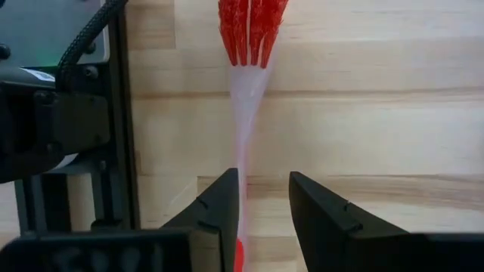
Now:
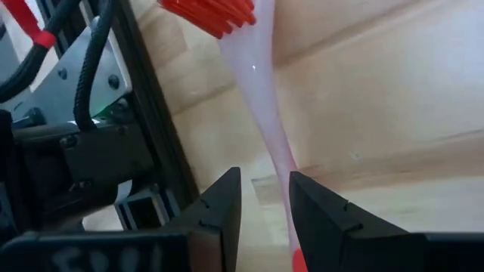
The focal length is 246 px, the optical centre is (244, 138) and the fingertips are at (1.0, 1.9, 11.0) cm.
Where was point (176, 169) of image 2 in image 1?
[123, 151]
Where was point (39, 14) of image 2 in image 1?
out of view
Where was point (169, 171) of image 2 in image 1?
[120, 152]
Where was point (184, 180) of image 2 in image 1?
[129, 163]
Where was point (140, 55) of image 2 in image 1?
[120, 30]
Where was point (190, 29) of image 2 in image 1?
[190, 35]
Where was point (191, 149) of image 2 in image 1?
[143, 135]
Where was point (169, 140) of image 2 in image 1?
[126, 121]
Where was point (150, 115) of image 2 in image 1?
[115, 92]
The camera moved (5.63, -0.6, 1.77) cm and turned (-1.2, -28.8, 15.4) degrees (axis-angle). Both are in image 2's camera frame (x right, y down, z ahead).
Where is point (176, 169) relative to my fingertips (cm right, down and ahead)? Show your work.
In image 1: (123, 151)
Lens distortion: small
Without the rotation = (123, 151) rotated by (1.2, 28.8, -15.4) degrees = (260, 158)
Shift in x = 260 - 176 = 84 px
Pixels from centre = 260 - 244 = 16 px
Depth = (focal length * move right - pixels from centre * move ahead) / shift = (246 * 5.63 - 16 * 1.77) / 84 = (1384.98 - 28.32) / 84 = 1356.66 / 84 = 16.2 cm
Right of the camera = (x - centre x) * depth / focal length = (176 - 244) * 16.2 / 246 = -4.5 cm
Down from the camera = (y - centre y) * depth / focal length = (169 - 138) * 16.2 / 246 = 2.0 cm
Offset = (right, down, depth) - fingertips = (-4.5, 2.0, 16.2) - (1.0, 1.9, 11.0) = (-5.5, 0.1, 5.2) cm
If I closed now, would that point be between the fingertips? no
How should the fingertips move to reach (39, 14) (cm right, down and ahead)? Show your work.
In image 1: out of view, so can't triangulate
Estimated depth ~ 17.6 cm
Right of the camera ~ -14.8 cm
Down from the camera ~ -9.0 cm
Offset = (right, down, depth) - fingertips = (-14.8, -9.0, 17.6) - (1.0, 1.9, 11.0) = (-15.8, -10.9, 6.6) cm
If I closed now, would that point be between the fingertips? no
